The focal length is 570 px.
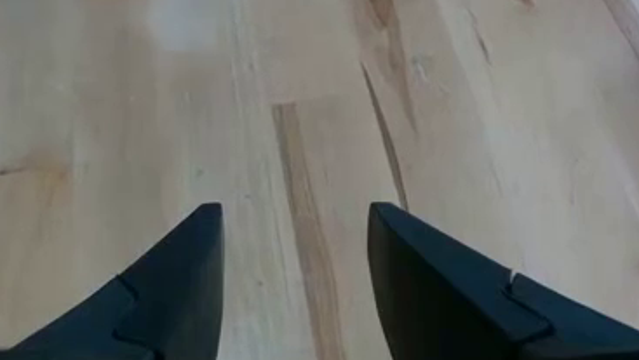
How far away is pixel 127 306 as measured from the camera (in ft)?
0.218

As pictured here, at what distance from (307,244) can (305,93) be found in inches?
2.72

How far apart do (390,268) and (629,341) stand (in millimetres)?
42

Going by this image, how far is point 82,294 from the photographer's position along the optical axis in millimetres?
212

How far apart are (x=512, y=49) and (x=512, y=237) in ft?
0.293

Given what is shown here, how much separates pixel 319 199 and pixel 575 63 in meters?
0.132

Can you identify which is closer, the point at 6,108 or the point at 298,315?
the point at 298,315

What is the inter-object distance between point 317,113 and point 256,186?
1.68 inches

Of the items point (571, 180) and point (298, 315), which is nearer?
point (298, 315)

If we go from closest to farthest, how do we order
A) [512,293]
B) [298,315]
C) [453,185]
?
[512,293]
[298,315]
[453,185]

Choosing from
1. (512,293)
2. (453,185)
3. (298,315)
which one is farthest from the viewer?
(453,185)

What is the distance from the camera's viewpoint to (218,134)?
24.2cm

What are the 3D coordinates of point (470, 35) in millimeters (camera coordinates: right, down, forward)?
(69, -67, 267)

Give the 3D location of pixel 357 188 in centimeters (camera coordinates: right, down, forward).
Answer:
(1.5, 0.3, 23.4)

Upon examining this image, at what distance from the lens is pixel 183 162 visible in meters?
0.236

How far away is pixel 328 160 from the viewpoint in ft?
0.784

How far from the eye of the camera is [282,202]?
0.758 feet

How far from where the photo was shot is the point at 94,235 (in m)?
0.221

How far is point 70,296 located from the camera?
0.694ft

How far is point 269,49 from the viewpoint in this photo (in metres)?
0.260

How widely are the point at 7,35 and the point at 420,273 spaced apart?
0.827 ft

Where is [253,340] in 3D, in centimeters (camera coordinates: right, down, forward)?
(-2.5, 5.8, 20.9)

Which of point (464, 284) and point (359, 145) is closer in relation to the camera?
point (464, 284)
